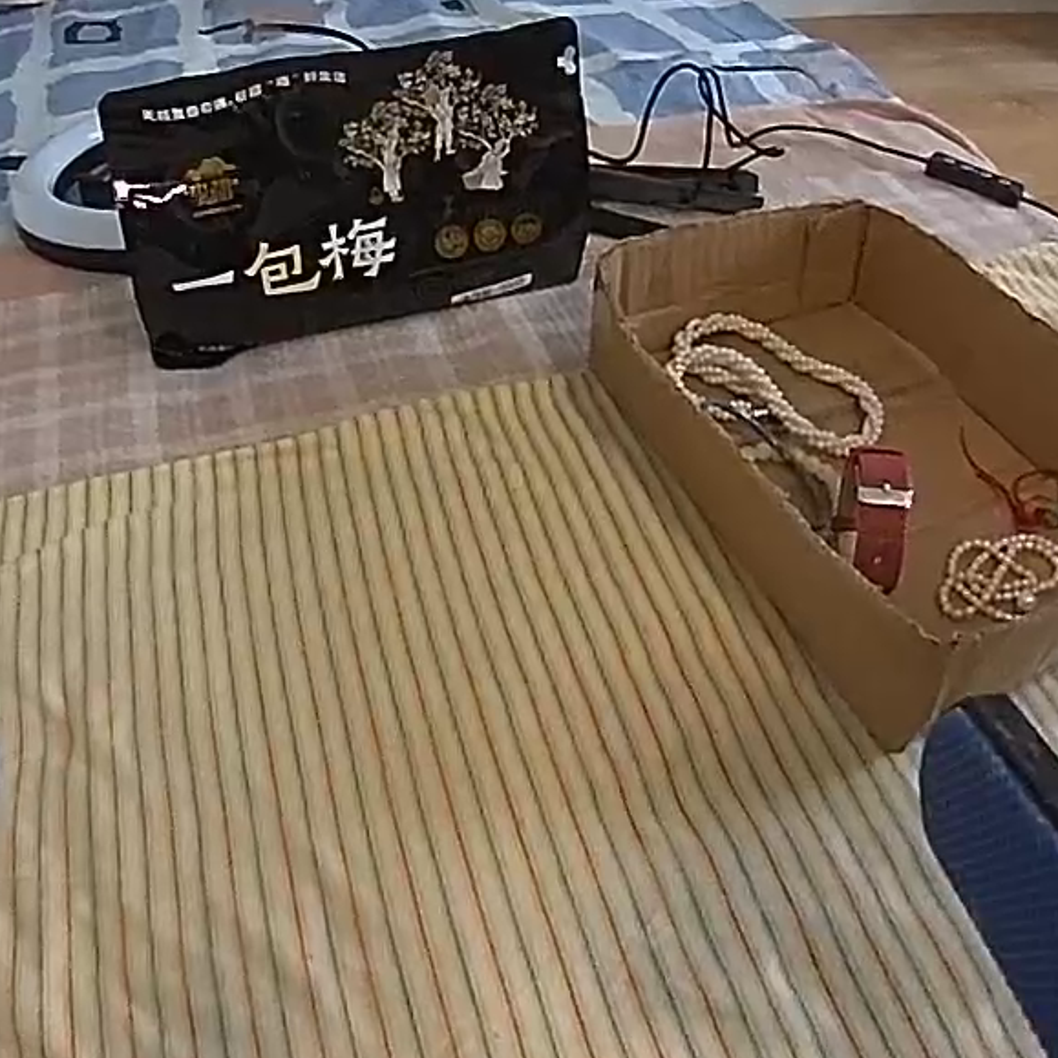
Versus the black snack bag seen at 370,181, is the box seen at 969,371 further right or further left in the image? right
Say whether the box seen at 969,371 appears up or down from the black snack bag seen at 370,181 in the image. down
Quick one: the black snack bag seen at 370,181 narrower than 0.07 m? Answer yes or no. no
